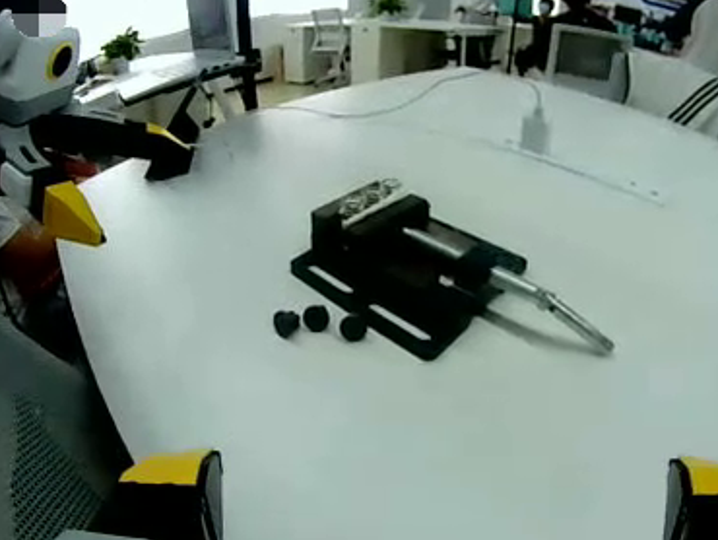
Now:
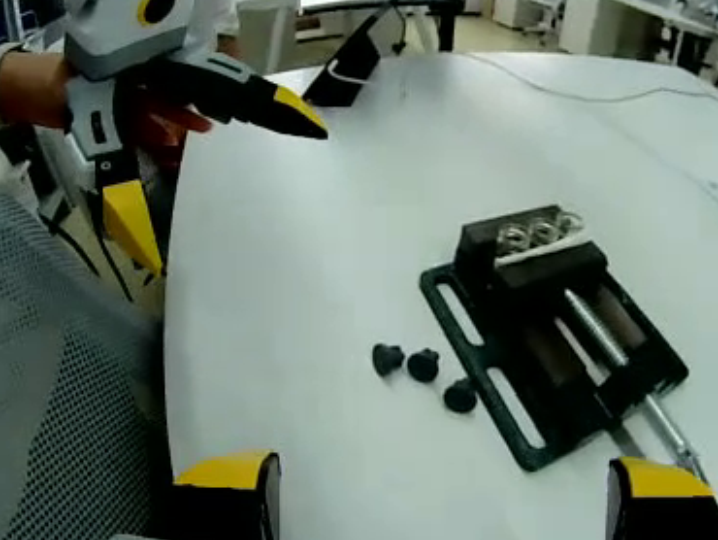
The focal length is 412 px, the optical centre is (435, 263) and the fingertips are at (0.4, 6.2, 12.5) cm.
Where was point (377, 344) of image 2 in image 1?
[275, 315]
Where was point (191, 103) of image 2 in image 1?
[79, 152]
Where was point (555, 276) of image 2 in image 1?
[392, 219]
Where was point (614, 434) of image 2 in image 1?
[484, 316]
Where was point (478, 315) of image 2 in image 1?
[344, 275]
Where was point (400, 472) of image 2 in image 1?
[327, 395]
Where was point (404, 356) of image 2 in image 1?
[299, 316]
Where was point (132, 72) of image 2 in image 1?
[39, 122]
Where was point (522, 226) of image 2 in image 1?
[356, 196]
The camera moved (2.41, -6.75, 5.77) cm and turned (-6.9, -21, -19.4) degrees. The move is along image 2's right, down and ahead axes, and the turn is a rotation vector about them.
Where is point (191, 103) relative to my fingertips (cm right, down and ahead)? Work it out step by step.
Match in image 1: (79, 152)
Lens distortion: too large to triangulate
Estimated depth ≈ 22.1 cm
Right of the camera ≈ -16.0 cm
Down from the camera ≈ -10.5 cm
From the fingertips = (right, down, depth) − fingertips = (-16.0, -10.5, 22.1) − (0.4, 6.2, 12.5) = (-16.4, -16.7, 9.6) cm
Between the fingers? no
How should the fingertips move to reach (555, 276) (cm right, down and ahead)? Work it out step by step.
Match in image 1: (392, 219)
Lens distortion: small
Corrected for the turn = (392, 219) rotated by (6.9, 21, 19.4) degrees = (571, 180)
Disparity in y = 180 − 276 = -96 px
Pixels from centre = 180 − 263 = -83 px
Depth = (focal length × move down − pixels from centre × move ahead) ÷ disparity = (412 × (-6.75) − (-83) × 5.77) ÷ (-96) = (-2781 − (-478.91)) ÷ (-96) = -2302.09 ÷ (-96) = 24.0 cm
Right of the camera ≈ 7.3 cm
Down from the camera ≈ 0.8 cm
From the fingertips = (right, down, depth) − fingertips = (7.3, 0.8, 24.0) − (0.4, 6.2, 12.5) = (6.9, -5.4, 11.5) cm
Between the fingers? no
